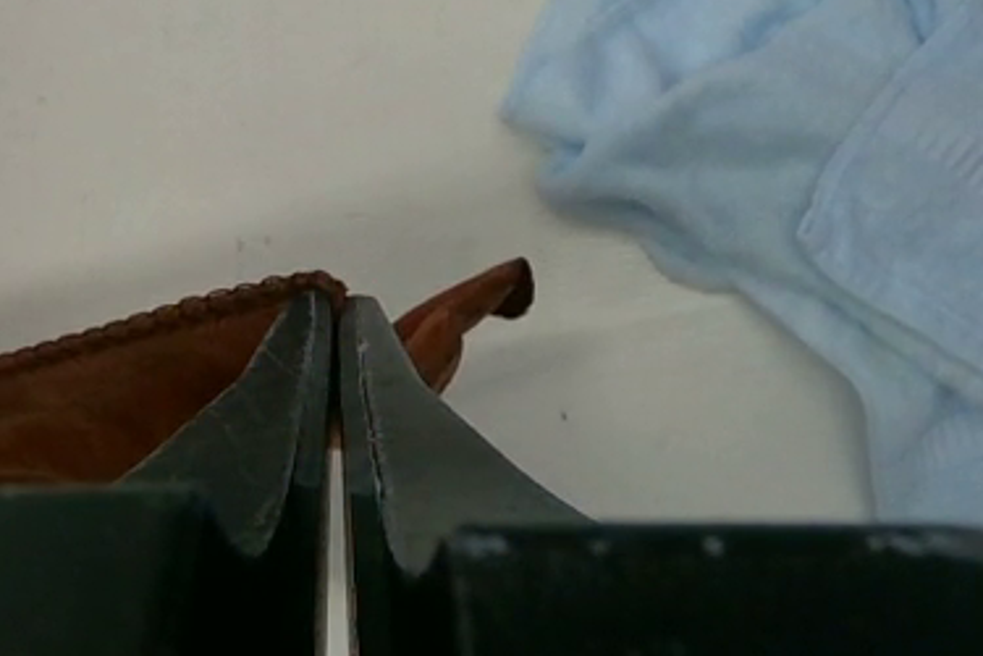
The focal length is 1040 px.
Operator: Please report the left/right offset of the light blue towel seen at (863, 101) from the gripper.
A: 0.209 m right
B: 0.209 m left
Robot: A
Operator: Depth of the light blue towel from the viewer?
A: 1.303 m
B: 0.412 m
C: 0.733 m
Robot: B
